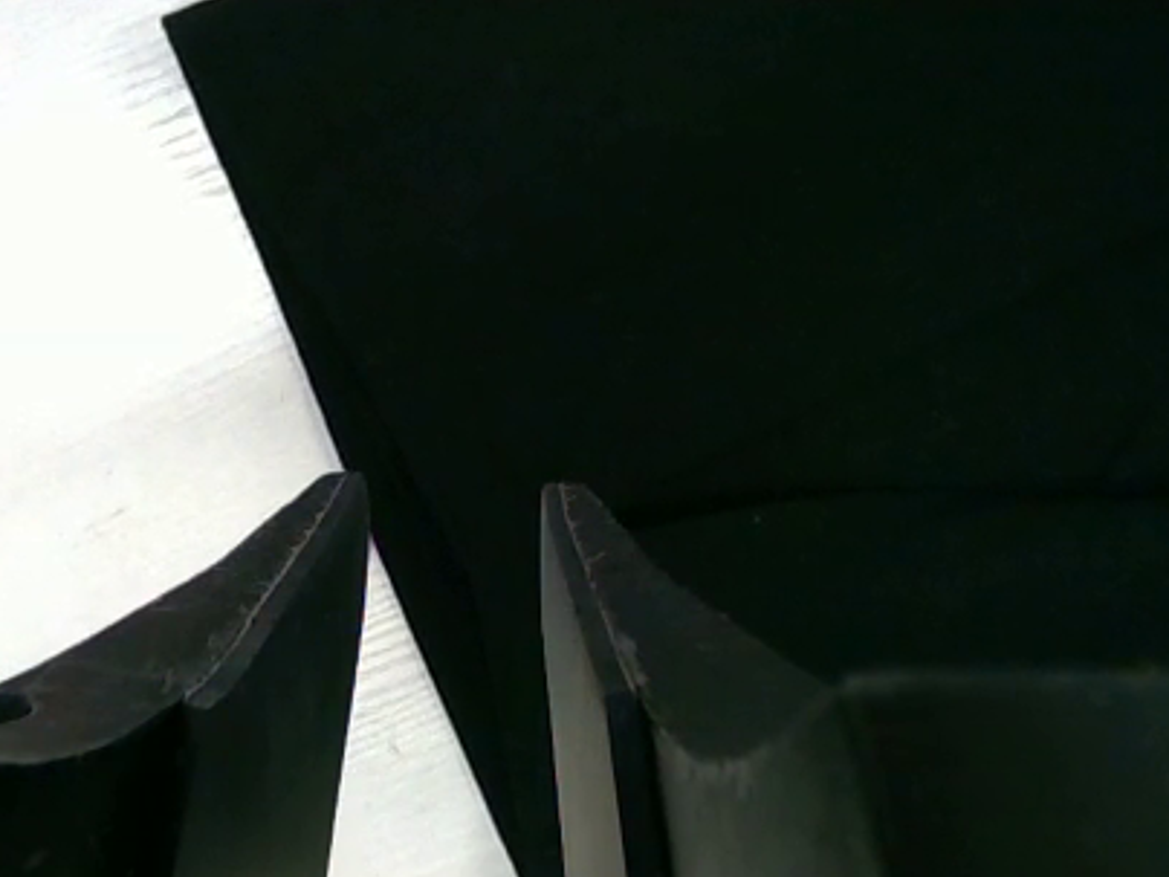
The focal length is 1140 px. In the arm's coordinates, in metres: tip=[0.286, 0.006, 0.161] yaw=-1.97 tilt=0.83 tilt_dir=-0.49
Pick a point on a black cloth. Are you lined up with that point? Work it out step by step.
Black cloth: at (883, 160)
Going straight down, the gripper lands at: (422, 406)
Error right in the picture: about 0.119 m
Error up in the picture: about 0.063 m
Picture right, in the arm's axes = (cos(yaw), sin(yaw)) = (cos(-1.97), sin(-1.97)) = (-0.389, -0.921)
Picture up, in the arm's axes = (-sin(yaw), cos(yaw)) = (0.921, -0.389)
Move = error right * picture right + error up * picture up = 0.119 * (-0.389, -0.921) + 0.063 * (0.921, -0.389) = (0.012, -0.134) m
New position = tip + move = (0.286, 0.006) + (0.012, -0.134) = (0.298, -0.128) m
Distance to move = sqrt(0.012^2 + (-0.134)^2) = 0.135 m
Lined up (within 0.02 m)? 0.135 >= 0.02, so no
